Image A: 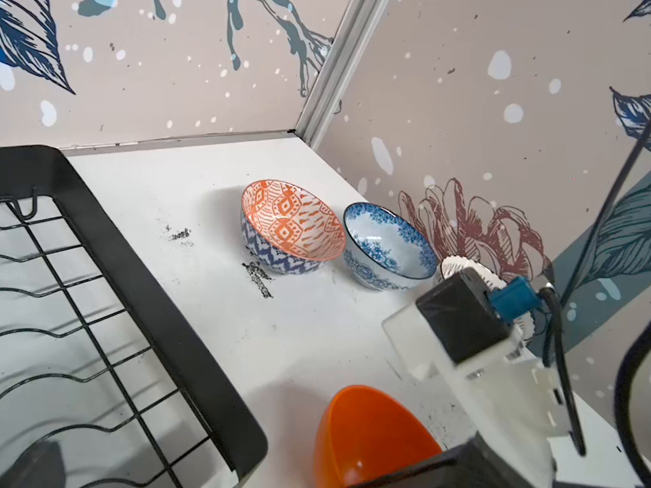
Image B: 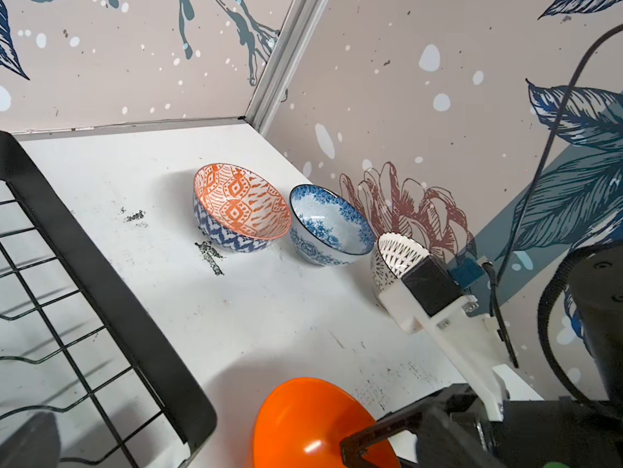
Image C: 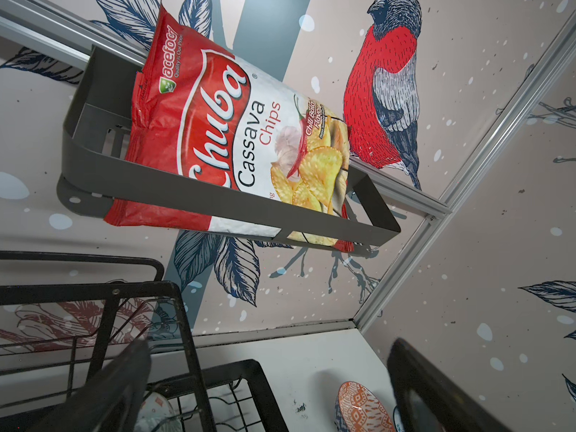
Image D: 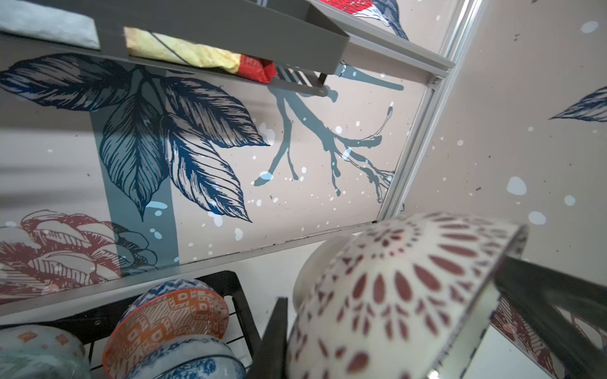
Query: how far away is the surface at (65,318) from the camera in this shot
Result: It's 22.5 cm away.
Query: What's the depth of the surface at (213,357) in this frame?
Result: Its depth is about 18.0 cm.
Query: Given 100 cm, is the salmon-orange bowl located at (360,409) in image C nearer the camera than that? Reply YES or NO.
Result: YES.
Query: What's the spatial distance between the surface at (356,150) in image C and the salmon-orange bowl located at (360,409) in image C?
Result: Just about 49.7 cm.
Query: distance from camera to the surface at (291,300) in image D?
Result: I'd say 37.6 cm.
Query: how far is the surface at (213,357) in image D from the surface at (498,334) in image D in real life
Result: About 50.4 cm.
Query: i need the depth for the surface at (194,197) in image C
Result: That's 18.8 cm.
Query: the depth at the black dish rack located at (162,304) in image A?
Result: The depth is 26.3 cm.
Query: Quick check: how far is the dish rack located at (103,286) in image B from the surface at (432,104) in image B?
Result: Just about 51.9 cm.
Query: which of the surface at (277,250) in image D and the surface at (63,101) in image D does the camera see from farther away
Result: the surface at (277,250) in image D
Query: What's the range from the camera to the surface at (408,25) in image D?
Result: Roughly 43.6 cm.
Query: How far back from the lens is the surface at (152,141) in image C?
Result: About 18.8 cm from the camera.
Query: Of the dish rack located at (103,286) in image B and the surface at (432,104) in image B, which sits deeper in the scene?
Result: I'd go with the surface at (432,104) in image B.
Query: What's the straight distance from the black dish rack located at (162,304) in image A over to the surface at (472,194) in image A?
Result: The distance is about 50.4 cm.
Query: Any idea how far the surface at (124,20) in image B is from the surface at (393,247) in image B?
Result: Straight line: 44.6 cm.
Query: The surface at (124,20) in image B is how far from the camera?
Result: Estimated at 42.0 cm.
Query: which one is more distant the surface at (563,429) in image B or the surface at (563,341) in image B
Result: It would be the surface at (563,341) in image B.
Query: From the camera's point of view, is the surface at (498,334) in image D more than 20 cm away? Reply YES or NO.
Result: YES.
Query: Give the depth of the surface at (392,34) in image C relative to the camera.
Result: Roughly 40.4 cm.
